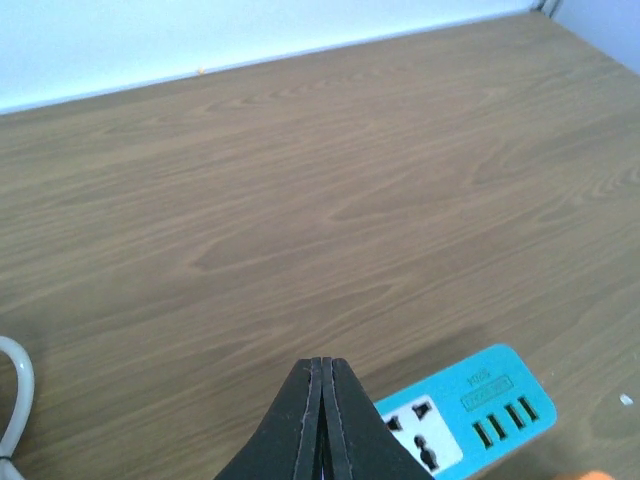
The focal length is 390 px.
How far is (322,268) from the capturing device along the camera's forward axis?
286 millimetres

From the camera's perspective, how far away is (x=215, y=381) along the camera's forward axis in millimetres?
235

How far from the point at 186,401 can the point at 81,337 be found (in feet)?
0.265

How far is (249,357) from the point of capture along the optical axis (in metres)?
0.245

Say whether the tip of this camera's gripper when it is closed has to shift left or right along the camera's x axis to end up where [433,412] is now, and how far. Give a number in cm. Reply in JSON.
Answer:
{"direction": "right", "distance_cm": 5.9}

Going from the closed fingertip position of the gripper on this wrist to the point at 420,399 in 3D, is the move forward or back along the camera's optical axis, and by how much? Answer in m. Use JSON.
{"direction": "forward", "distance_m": 0.113}

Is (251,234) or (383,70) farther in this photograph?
(383,70)

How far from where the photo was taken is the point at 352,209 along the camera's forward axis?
1.049 feet

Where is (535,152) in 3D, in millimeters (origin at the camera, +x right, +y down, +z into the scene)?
(211, -89, 379)

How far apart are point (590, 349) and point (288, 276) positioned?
8.38 inches

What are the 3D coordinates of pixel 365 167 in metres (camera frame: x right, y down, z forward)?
(0.042, -0.068, 0.348)

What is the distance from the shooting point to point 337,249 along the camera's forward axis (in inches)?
11.67

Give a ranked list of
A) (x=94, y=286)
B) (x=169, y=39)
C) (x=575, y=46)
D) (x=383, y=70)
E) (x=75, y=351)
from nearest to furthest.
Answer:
(x=75, y=351), (x=94, y=286), (x=169, y=39), (x=383, y=70), (x=575, y=46)

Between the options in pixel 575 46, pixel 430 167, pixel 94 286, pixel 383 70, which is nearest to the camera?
pixel 94 286

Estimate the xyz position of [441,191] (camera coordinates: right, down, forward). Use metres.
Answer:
(0.106, -0.046, 0.339)

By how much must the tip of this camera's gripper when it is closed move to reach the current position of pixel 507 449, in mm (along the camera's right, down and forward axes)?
(95, 70, 102)

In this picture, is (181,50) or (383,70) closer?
(181,50)

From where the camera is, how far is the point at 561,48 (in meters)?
0.503

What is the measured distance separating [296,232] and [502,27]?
446 millimetres

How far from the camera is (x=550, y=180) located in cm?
35.8

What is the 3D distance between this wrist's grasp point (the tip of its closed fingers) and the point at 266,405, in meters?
0.150

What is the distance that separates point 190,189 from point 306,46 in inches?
10.33

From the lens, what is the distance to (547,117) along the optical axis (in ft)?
1.358

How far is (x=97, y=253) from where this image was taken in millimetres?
279

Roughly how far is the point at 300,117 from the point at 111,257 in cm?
21.3

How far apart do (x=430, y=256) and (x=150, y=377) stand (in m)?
0.209

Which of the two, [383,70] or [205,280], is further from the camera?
[383,70]
